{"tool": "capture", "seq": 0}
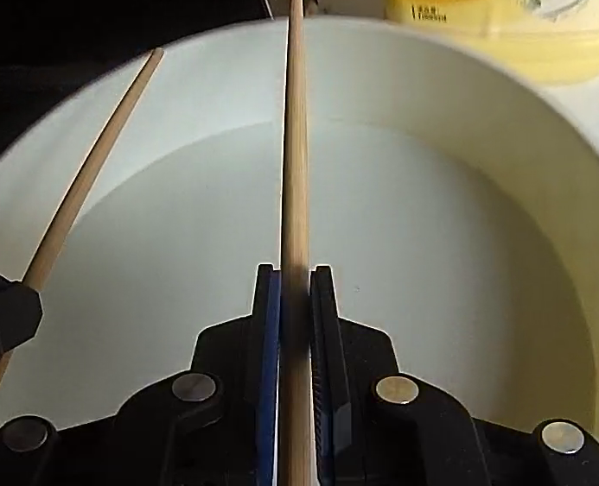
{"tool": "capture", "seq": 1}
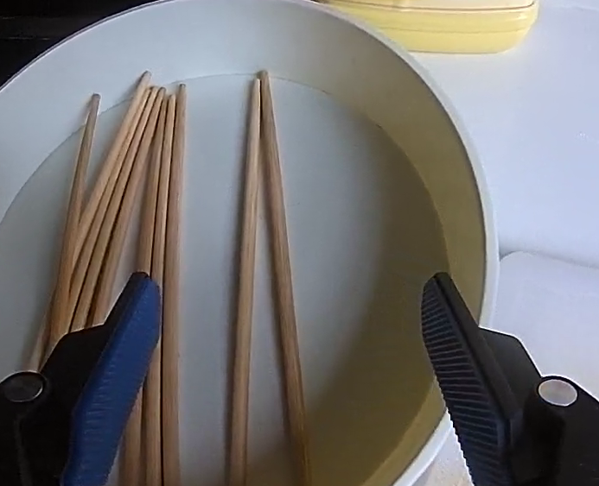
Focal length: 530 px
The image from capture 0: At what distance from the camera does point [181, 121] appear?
0.262 m.

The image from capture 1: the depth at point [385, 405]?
0.216 m or so.

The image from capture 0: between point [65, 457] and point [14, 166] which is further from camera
The more distant is point [14, 166].

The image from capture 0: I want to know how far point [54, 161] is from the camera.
It's roughly 0.242 m from the lens.

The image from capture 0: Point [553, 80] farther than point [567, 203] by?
About 0.080 m further away.

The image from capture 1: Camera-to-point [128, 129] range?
It's about 0.295 m away.

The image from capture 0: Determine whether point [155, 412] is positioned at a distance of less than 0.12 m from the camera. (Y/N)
Y

